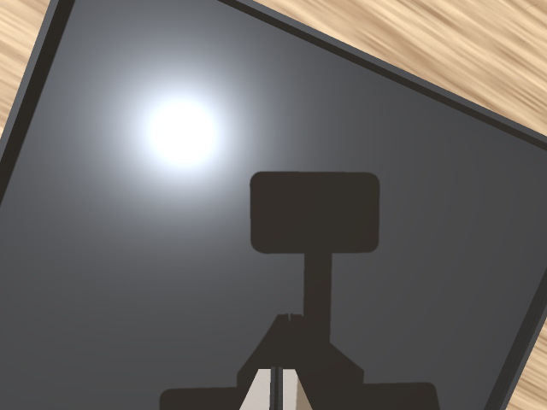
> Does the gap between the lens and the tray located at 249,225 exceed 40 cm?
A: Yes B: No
B
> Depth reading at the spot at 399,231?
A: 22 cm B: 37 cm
A
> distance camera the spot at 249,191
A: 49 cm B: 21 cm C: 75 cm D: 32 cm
B
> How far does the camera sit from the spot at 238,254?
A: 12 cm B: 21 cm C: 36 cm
B
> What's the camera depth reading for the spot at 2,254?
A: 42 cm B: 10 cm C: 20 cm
C
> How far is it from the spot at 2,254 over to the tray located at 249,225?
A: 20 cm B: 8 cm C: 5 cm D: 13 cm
D
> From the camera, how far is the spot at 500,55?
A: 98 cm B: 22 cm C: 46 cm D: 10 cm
B
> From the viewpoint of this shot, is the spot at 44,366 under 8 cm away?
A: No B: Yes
A
